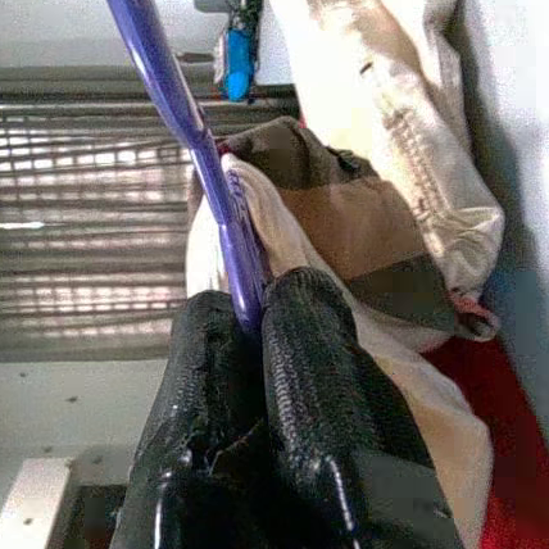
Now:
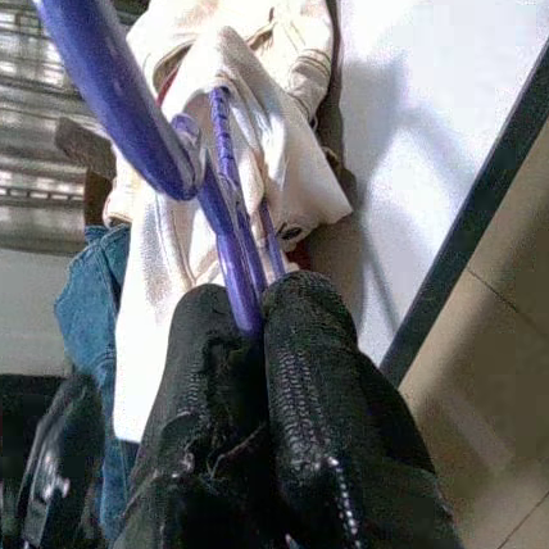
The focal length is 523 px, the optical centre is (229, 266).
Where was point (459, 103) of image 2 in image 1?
out of view
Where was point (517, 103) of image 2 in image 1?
out of view
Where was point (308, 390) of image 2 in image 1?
on the gripper
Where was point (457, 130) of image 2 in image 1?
out of view
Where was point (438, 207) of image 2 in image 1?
out of view
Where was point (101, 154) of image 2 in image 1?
hidden
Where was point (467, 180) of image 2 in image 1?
out of view
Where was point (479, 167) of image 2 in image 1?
out of view
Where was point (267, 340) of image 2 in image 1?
on the gripper
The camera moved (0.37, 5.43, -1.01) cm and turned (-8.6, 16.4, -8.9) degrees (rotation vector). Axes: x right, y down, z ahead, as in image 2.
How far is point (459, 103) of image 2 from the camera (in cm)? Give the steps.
In image 1: out of view, so can't triangulate
Estimated depth ≈ 22.9 cm
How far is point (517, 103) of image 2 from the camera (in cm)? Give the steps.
In image 1: out of view, so can't triangulate
Estimated depth ≈ 20.2 cm
